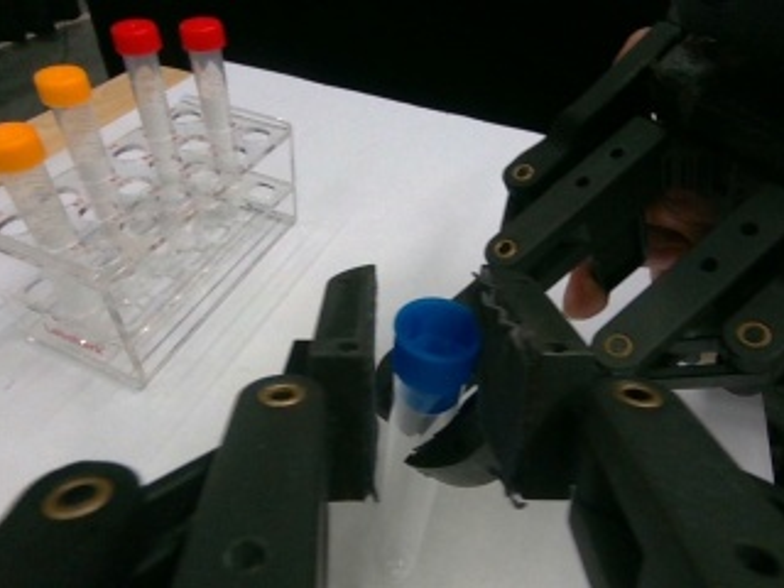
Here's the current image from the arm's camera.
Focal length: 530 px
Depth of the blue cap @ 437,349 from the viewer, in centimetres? 10.1 cm
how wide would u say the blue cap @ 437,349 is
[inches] 0.6 in
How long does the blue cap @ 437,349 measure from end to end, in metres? 0.022 m
